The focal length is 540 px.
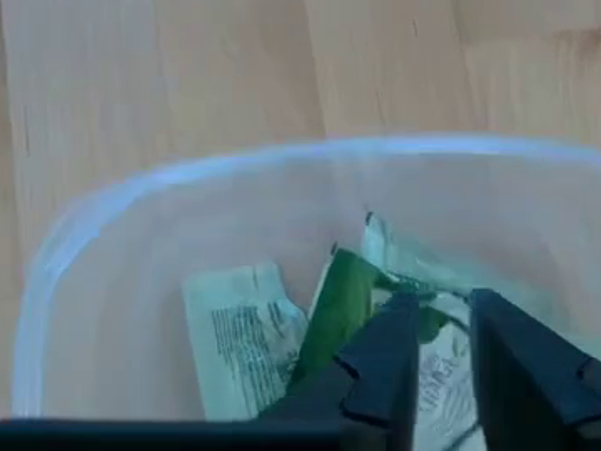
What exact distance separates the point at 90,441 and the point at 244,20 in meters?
0.17

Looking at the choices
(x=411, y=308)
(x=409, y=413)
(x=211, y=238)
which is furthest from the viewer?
(x=211, y=238)

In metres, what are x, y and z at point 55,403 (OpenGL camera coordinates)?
(-0.069, -0.051, -0.168)

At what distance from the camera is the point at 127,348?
16.8 centimetres

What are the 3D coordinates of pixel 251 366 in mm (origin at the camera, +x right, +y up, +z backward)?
(-12, -37, -147)

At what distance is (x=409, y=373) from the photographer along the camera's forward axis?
0.224ft

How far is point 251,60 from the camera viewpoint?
0.18m

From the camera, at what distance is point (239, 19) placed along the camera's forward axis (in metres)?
0.18

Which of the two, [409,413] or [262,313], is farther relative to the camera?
[262,313]

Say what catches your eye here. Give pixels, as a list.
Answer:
- green-and-white packet [433,393]

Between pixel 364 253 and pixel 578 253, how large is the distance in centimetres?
6.7

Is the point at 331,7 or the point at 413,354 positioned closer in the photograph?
the point at 413,354

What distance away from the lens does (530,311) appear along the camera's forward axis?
0.14 m

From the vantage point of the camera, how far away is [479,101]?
0.543 feet

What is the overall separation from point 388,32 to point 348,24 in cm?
1.3

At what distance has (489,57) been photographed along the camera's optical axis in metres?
0.17

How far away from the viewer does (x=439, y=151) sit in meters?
0.17

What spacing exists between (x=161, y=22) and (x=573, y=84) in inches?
5.33
